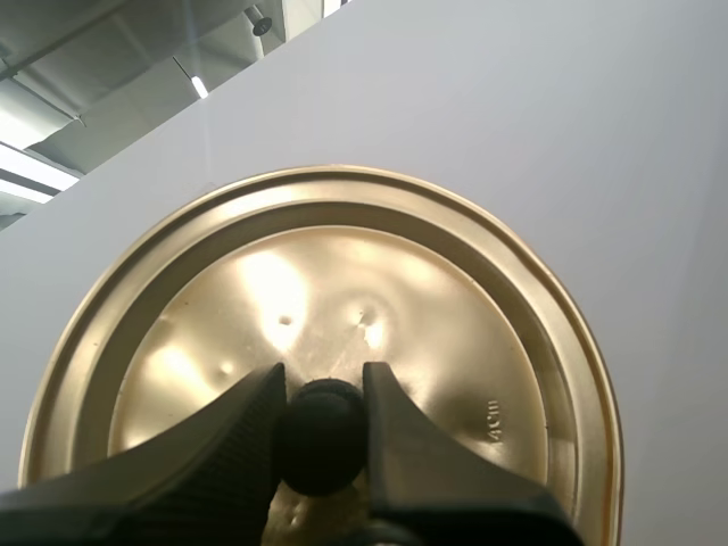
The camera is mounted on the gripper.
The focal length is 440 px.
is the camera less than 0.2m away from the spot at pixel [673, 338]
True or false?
False

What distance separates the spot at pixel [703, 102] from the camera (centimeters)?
Depth: 44.9cm.

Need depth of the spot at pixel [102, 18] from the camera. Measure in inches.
Its depth is about 53.1in.

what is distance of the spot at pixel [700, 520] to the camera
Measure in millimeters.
Looks like 445mm.

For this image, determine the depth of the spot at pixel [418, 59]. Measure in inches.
Roughly 16.5in from the viewpoint.

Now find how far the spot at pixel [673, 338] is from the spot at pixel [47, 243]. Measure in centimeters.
approx 57.9cm

